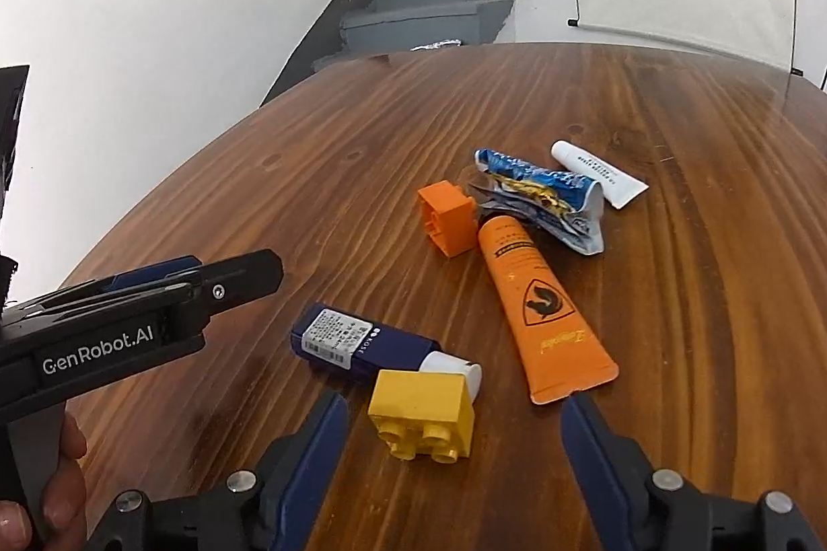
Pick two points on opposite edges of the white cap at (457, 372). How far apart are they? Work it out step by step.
Physical size ~ 2.4 cm
Opposite edges: (427, 355), (480, 385)
Apparent size = sqrt((480 - 427)**2 + (385 - 355)**2) = 61 px
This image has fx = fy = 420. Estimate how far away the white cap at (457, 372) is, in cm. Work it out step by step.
Distance = focal length * physical size / apparent size = 420 * 2.4 / 61 = 16.5 cm
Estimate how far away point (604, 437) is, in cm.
8.7
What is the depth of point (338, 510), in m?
0.140
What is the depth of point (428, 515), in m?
0.135
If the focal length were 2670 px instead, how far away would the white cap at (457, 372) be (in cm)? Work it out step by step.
Distance = focal length * physical size / apparent size = 2670 * 2.4 / 61 = 105.0 cm
